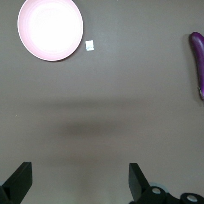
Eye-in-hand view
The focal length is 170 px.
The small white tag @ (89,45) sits 53.0 centimetres from the camera.
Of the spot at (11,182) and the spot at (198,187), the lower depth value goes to the spot at (11,182).
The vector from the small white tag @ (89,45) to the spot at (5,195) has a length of 49.6 centimetres.
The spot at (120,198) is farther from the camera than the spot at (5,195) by 55.4 centimetres.
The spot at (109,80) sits 55.6 centimetres from the camera.
